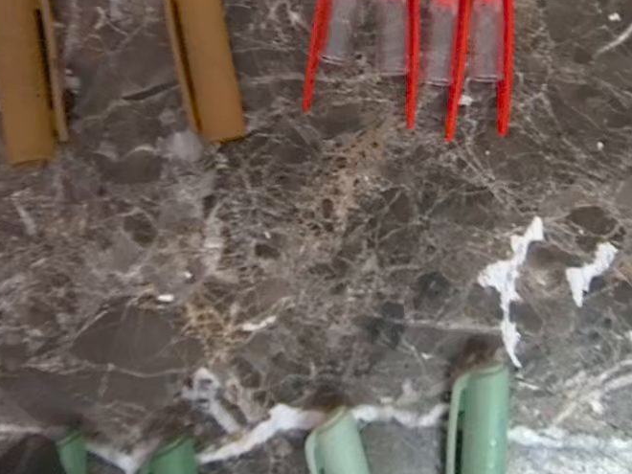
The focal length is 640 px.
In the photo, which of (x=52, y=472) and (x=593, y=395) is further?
(x=593, y=395)

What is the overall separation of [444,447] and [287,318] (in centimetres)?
6.2

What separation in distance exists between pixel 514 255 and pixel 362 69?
75 mm

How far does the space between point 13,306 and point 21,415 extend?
30 mm

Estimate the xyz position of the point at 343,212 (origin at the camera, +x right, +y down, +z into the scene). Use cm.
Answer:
(0.9, -0.9, 20.7)

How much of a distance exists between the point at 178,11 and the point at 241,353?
0.334 feet

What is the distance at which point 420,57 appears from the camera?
199 millimetres

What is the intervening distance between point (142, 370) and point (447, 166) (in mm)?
112

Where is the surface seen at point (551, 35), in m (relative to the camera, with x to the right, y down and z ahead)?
(0.078, -0.063, 0.201)

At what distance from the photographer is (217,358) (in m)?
0.213

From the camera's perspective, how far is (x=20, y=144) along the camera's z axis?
19.5 centimetres

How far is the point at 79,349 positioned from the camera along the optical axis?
0.697 ft

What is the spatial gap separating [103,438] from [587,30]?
195 millimetres

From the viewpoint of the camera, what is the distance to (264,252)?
8.23 inches

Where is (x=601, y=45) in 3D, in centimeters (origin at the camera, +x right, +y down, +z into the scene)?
(9.5, -6.0, 20.1)

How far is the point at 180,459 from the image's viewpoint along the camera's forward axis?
0.677 ft

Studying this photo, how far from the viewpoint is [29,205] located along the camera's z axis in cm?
20.8

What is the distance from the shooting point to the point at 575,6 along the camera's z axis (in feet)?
0.654

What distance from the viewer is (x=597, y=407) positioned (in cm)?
21.3

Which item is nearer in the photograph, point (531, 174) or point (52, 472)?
point (52, 472)
